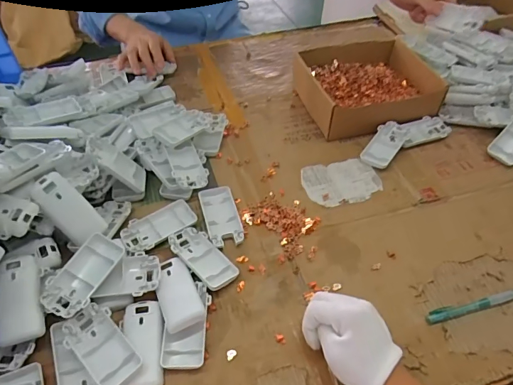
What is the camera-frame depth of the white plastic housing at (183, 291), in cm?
47.0
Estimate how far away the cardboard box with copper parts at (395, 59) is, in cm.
72.2
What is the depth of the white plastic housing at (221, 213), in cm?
55.0
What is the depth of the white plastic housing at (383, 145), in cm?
64.7
